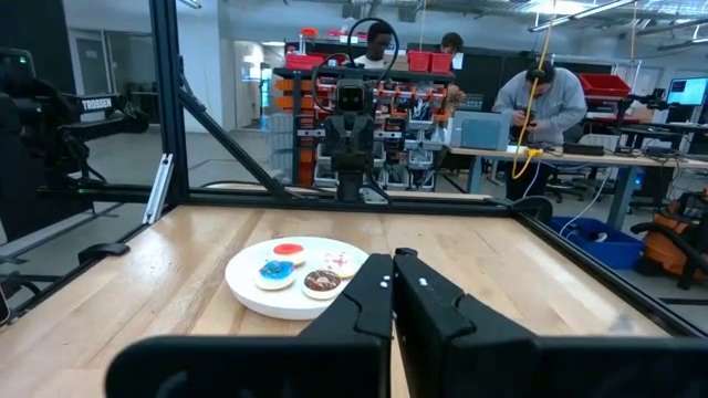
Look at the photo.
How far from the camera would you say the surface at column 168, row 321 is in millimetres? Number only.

386

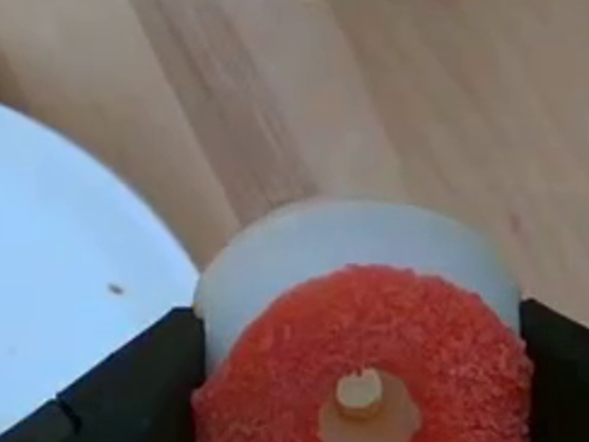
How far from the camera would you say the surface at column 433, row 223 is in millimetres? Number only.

95

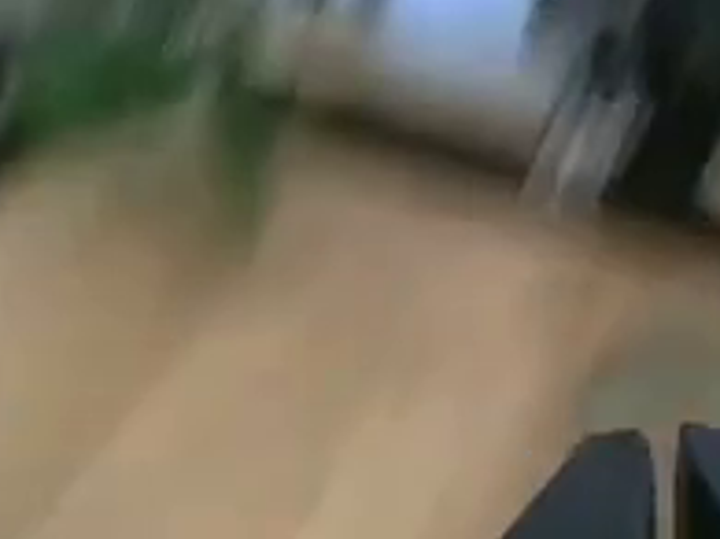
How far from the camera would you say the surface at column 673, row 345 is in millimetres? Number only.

636

